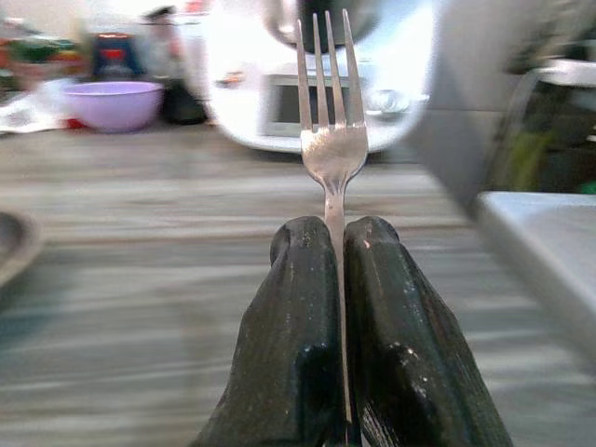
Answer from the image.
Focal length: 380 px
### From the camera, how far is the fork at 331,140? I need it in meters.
0.131 m

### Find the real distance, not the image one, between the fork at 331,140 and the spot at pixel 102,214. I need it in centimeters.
27.3 cm

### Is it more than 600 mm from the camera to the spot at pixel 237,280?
no

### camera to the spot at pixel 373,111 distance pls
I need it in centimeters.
45.2 cm

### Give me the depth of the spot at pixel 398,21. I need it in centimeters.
48.9 cm

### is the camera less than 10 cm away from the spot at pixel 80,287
no

